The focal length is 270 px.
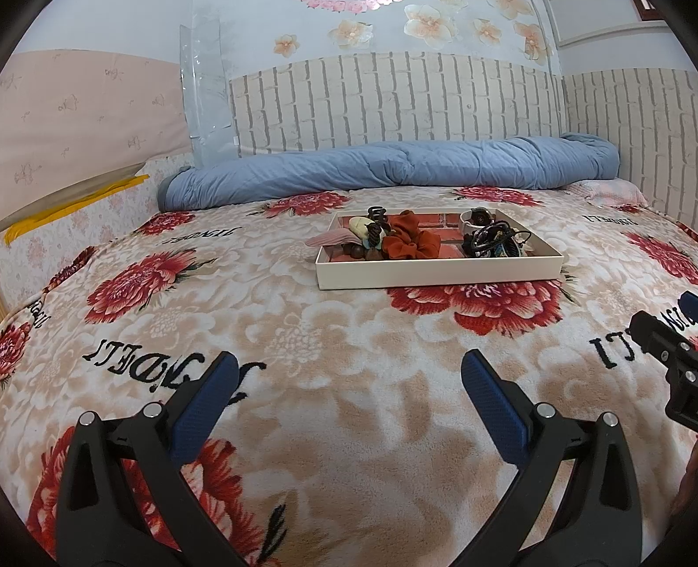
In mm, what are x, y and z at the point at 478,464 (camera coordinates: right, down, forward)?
(79, 111, 125)

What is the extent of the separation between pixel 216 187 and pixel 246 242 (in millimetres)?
543

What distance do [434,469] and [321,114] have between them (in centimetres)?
134.9

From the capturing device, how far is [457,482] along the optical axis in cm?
11.7

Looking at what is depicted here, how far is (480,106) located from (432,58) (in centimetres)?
33.8

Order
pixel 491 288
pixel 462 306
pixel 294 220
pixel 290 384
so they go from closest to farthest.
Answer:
1. pixel 290 384
2. pixel 462 306
3. pixel 491 288
4. pixel 294 220

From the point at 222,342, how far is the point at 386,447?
0.19m

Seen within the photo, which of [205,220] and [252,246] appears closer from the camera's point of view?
[252,246]

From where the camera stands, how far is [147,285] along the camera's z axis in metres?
0.38

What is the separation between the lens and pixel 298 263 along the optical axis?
0.39 meters

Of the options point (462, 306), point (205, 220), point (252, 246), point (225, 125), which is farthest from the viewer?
point (225, 125)

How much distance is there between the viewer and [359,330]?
256 millimetres

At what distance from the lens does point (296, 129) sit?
3.757 feet

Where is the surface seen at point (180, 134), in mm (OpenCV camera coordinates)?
(-825, -722, 989)

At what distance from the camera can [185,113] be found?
98.8cm

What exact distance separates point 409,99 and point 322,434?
1.34 metres

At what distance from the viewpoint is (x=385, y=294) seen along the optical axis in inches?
12.19

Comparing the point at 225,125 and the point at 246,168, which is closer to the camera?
the point at 246,168

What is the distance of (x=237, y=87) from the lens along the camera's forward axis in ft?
3.36

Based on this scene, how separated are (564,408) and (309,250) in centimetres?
39.8

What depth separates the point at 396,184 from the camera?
857mm

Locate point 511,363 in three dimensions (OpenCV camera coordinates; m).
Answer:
(0.136, 0.068, 0.191)
